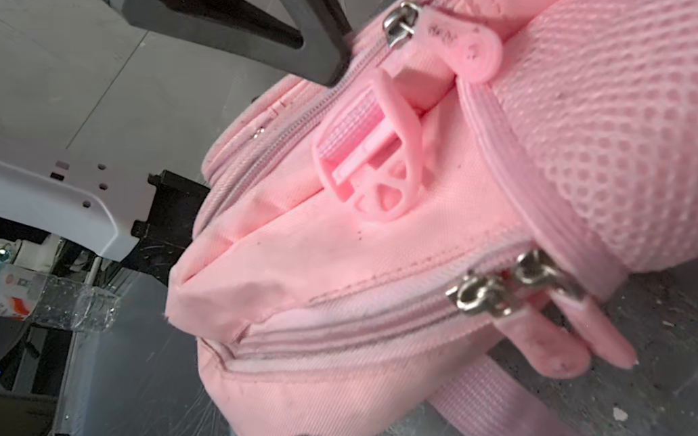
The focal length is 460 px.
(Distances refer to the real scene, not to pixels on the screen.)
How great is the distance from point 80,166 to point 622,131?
16.60 inches

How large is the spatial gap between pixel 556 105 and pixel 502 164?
1.6 centimetres

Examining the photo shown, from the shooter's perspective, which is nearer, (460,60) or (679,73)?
(679,73)

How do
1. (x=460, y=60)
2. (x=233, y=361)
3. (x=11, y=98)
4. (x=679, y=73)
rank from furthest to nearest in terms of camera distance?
1. (x=11, y=98)
2. (x=233, y=361)
3. (x=460, y=60)
4. (x=679, y=73)

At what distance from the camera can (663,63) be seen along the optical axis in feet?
0.231

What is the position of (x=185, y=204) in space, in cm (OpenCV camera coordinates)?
(-14.3, -1.3, 45.3)

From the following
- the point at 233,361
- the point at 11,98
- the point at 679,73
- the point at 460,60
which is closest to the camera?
the point at 679,73

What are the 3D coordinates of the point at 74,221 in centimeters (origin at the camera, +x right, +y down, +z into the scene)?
(-20.5, 0.1, 40.1)

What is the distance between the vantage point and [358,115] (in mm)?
126

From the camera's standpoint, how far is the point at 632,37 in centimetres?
7.8

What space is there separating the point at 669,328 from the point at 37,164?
1.446ft

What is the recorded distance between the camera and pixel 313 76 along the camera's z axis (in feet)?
0.554

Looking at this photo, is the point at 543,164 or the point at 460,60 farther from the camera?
the point at 460,60

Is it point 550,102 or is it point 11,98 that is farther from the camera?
point 11,98

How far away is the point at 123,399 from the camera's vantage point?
69.3 cm

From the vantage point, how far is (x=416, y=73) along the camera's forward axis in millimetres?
120

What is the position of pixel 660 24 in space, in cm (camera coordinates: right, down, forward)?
(5.8, -3.4, 7.4)

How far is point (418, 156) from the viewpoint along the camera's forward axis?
118 mm

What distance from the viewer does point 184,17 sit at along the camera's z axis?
0.173 m

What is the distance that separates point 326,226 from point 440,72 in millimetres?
55

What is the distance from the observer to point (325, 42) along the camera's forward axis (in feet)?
0.523

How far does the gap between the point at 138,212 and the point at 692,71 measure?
1.393 ft

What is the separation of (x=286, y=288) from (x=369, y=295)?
0.129 ft
